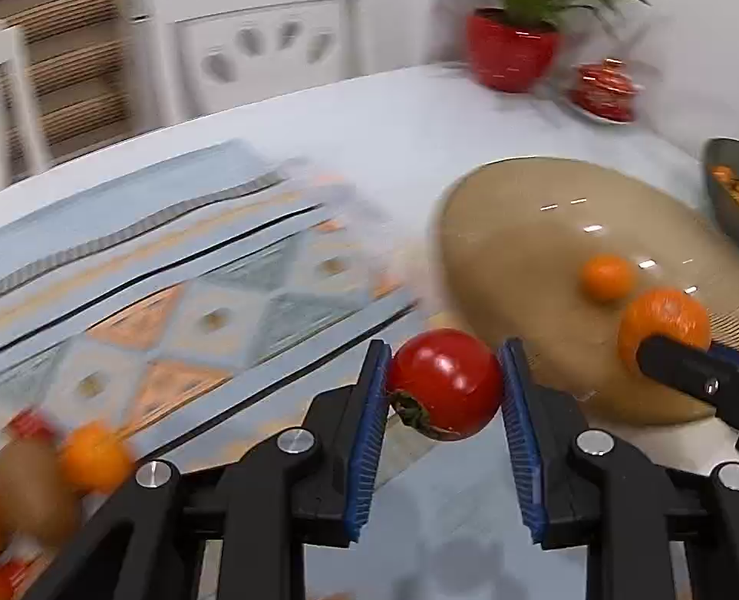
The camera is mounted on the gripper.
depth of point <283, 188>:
42cm
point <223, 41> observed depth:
59cm
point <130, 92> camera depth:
122cm
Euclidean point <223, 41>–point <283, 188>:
34cm
